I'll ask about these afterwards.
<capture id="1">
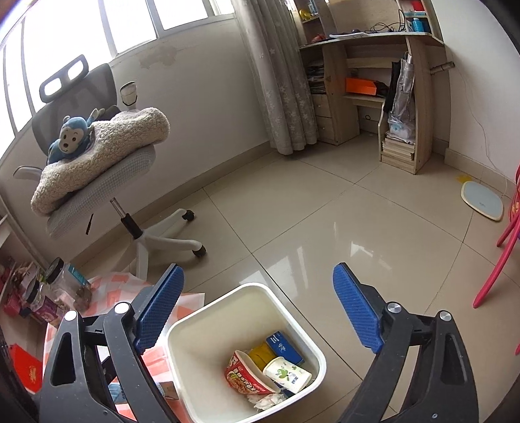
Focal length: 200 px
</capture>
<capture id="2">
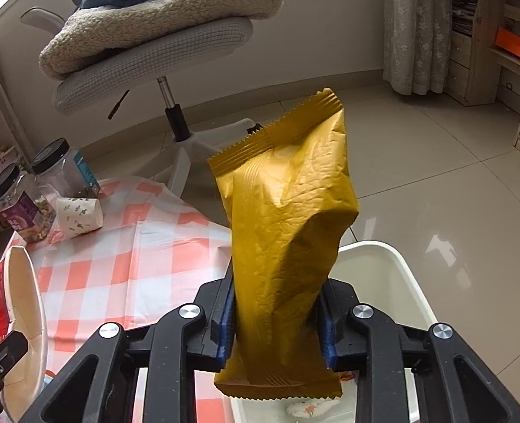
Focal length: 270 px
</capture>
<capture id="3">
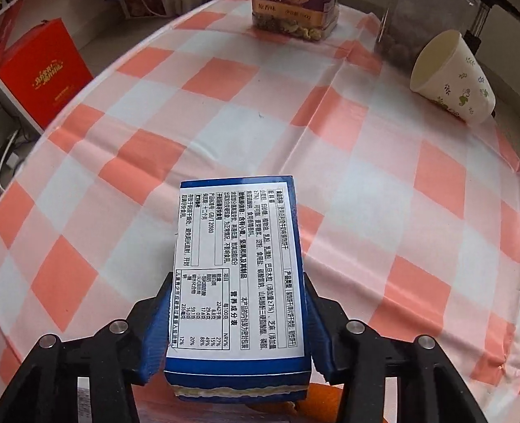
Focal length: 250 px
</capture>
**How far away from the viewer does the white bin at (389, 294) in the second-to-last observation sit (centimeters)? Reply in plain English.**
The white bin at (389, 294) in the second-to-last observation sits about 31.9 cm away.

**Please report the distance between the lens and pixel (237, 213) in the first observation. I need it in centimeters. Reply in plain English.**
Estimated at 100.6 cm.

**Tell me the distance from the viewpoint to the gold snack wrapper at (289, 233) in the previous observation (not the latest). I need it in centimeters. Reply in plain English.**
Looks like 7.7 cm.

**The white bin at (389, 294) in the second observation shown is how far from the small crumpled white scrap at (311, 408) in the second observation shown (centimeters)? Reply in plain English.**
Best guess: 24.8 cm.

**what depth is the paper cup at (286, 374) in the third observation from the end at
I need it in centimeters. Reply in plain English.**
31.7 cm from the camera.

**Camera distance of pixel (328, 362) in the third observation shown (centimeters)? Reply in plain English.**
I'd say 6.8 cm.

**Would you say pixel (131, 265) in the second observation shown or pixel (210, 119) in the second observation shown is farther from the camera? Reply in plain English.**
Looks like pixel (210, 119) in the second observation shown.

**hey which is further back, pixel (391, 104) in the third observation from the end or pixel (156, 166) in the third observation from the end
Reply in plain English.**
Pixel (156, 166) in the third observation from the end.

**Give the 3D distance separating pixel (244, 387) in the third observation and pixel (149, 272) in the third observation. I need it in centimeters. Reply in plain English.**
Close to 9.5 cm.

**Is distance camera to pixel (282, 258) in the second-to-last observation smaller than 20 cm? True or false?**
true

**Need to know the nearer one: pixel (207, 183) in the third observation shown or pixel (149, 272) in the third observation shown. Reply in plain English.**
Pixel (207, 183) in the third observation shown sits closer.

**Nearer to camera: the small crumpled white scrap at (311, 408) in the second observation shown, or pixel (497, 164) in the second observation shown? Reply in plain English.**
It's the small crumpled white scrap at (311, 408) in the second observation shown.

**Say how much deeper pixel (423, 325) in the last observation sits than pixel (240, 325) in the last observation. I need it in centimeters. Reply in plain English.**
Close to 3.9 cm.

